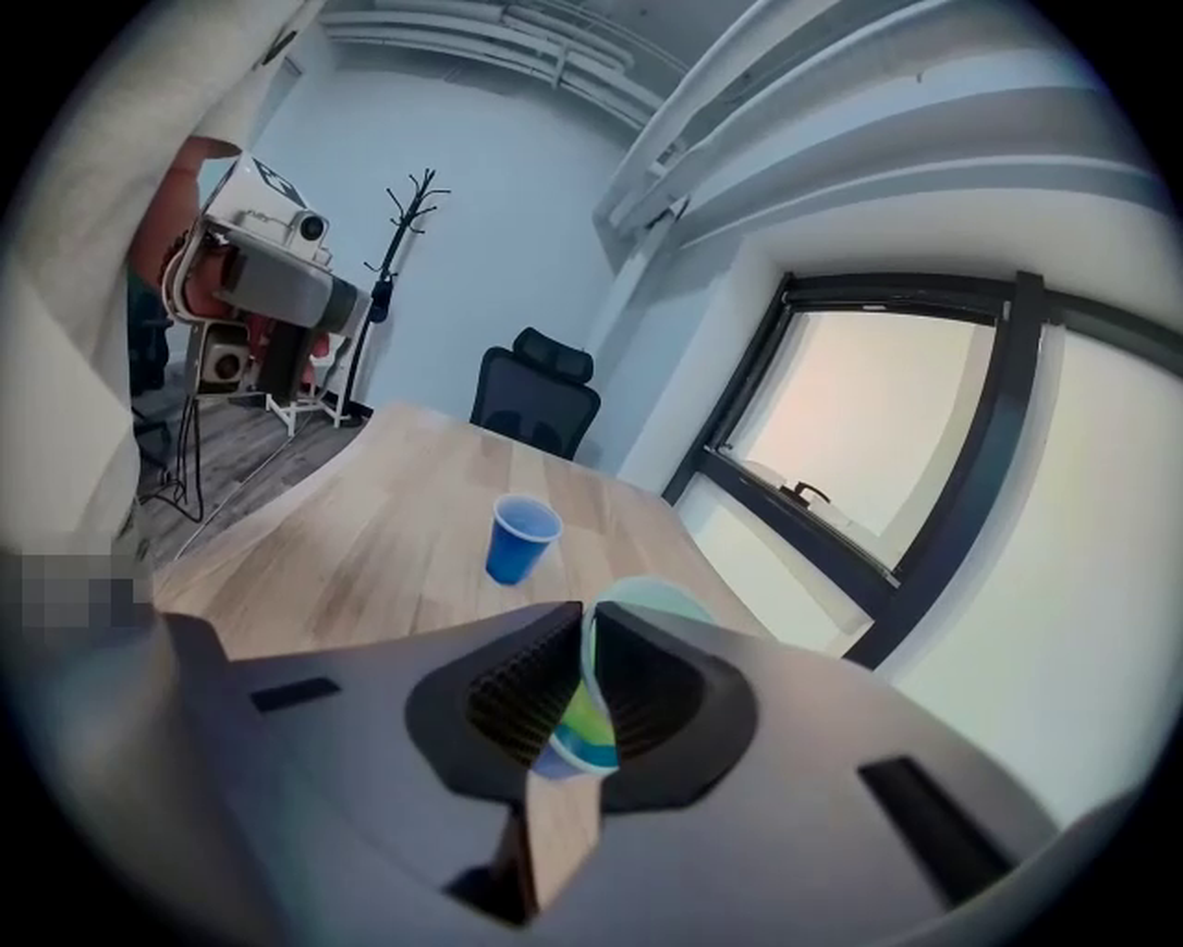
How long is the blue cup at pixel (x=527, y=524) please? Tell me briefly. close to 90 mm
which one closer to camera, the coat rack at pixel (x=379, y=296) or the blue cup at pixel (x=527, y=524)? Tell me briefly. The blue cup, I think.
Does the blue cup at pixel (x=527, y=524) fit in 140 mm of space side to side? yes
